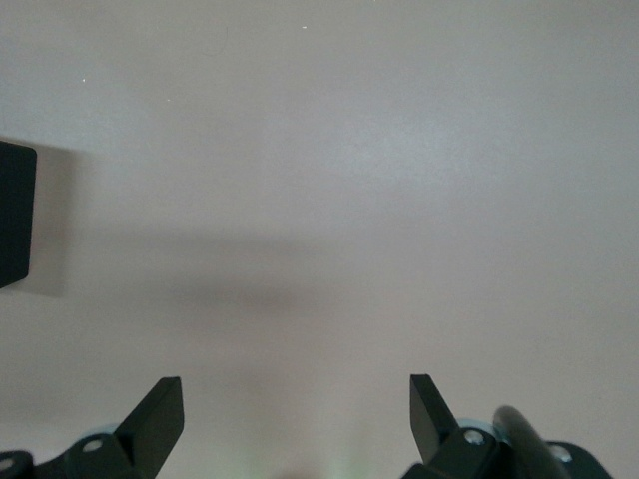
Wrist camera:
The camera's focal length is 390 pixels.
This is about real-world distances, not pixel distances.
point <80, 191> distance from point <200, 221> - 20 centimetres.
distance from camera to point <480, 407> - 66 centimetres.
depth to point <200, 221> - 63 centimetres.
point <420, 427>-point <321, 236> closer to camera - Point <420, 427>.
